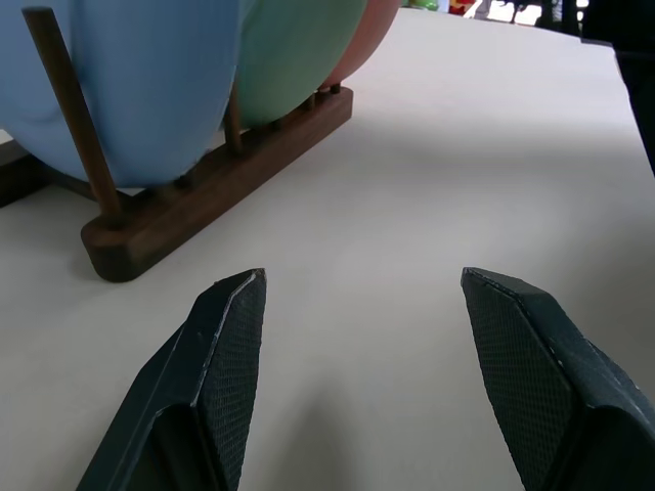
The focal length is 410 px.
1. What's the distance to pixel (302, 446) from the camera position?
In this image, the depth of pixel (302, 446) is roughly 11.6 cm.
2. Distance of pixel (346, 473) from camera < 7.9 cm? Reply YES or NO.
NO.
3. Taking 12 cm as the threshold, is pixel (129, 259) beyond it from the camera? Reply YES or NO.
YES.
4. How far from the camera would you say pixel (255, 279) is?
In camera coordinates, pixel (255, 279) has a depth of 9.5 cm.
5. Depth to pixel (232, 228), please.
In this image, the depth of pixel (232, 228) is roughly 19.5 cm.
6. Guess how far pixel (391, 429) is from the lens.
The picture puts pixel (391, 429) at a depth of 12.2 cm.
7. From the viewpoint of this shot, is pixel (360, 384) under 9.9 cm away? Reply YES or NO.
NO.
